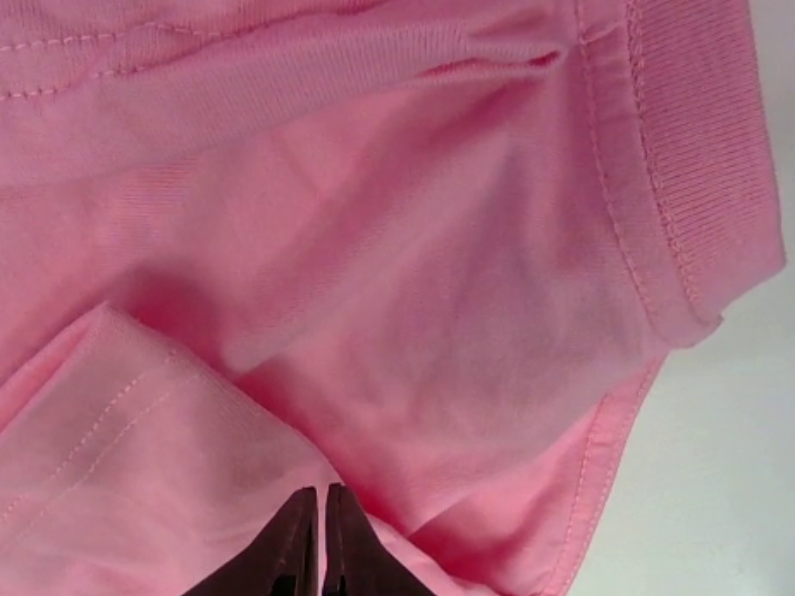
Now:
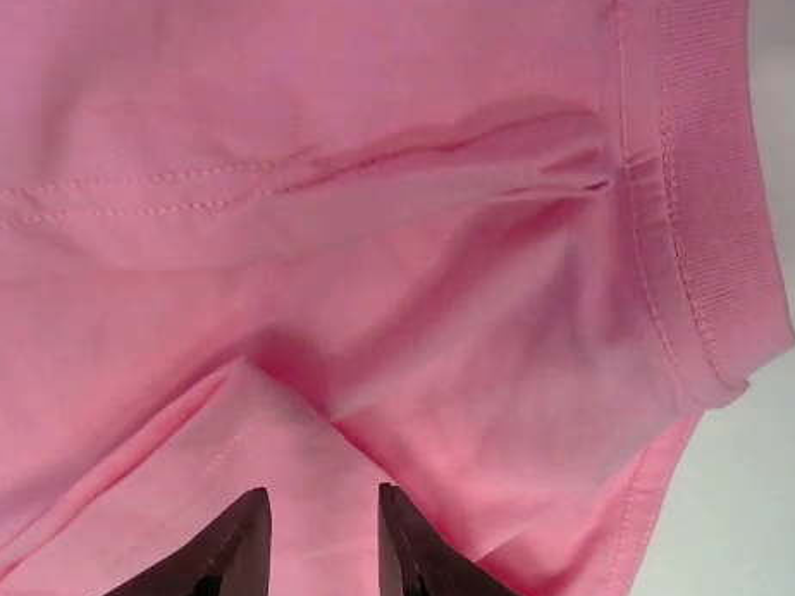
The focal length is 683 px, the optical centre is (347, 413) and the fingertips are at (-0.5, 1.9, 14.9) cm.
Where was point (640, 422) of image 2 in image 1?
[598, 368]
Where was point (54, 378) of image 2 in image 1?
out of view
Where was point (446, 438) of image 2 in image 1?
[374, 392]
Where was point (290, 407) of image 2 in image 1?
[176, 362]
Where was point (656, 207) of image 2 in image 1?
[619, 94]
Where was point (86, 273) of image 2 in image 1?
out of view
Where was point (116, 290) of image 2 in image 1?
out of view
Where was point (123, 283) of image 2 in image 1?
out of view
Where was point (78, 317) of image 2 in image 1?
out of view
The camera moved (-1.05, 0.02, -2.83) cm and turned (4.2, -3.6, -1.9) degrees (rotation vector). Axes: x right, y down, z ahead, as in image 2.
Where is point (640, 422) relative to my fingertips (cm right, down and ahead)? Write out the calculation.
Match in image 1: (598, 368)
Lens distortion: small, but the shift is too small to rely on once the turn is undone
Estimated depth ≈ 15.6 cm
Right of the camera = (x − centre x) × depth / focal length = (640 − 347) × 15.6 / 683 = 6.7 cm
Down from the camera = (y − centre y) × depth / focal length = (422 − 413) × 15.6 / 683 = 0.2 cm
Offset = (right, down, depth) − fingertips = (6.7, 0.2, 15.6) − (-0.5, 1.9, 14.9) = (7.2, -1.7, 0.7) cm
Between the fingers? no
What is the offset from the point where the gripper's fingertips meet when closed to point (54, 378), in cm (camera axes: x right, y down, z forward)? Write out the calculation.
Match in image 1: out of view, so can't triangulate
Estimated depth ≈ 16.4 cm
Right of the camera = (x − centre x) × depth / focal length = (54 − 347) × 16.4 / 683 = -7.0 cm
Down from the camera = (y − centre y) × depth / focal length = (378 − 413) × 16.4 / 683 = -0.8 cm
Offset = (right, down, depth) − fingertips = (-7.0, -0.8, 16.4) − (-0.5, 1.9, 14.9) = (-6.5, -2.7, 1.5) cm
Between the fingers? no
